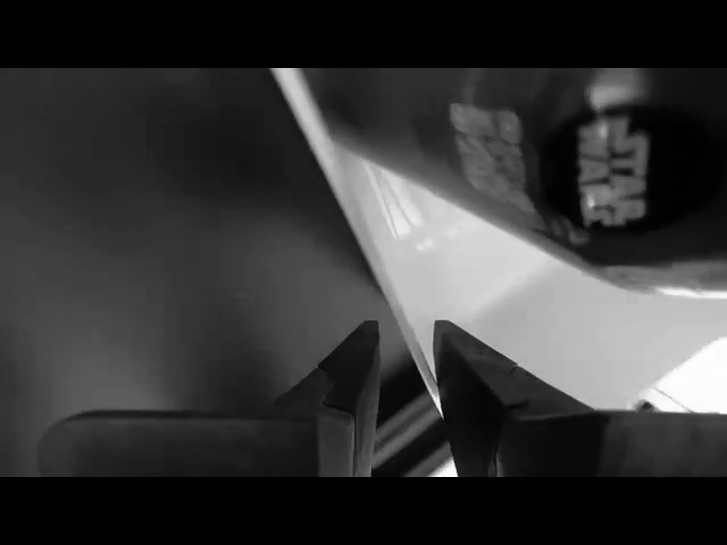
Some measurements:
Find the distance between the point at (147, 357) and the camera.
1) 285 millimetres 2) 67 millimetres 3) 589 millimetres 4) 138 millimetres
4
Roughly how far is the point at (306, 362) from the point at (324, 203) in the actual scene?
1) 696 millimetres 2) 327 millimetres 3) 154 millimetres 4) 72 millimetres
4
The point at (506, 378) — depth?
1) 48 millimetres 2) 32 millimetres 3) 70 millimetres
3
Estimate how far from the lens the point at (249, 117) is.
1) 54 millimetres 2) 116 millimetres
2
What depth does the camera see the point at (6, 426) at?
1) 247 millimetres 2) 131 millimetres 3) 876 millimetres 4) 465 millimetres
2
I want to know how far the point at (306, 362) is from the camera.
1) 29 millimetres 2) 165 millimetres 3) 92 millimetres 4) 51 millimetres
2
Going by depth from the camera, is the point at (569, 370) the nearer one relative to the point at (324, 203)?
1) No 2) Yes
1
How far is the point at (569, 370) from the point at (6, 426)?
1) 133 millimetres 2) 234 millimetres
2
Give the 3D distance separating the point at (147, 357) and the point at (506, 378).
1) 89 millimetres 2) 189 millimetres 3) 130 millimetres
3
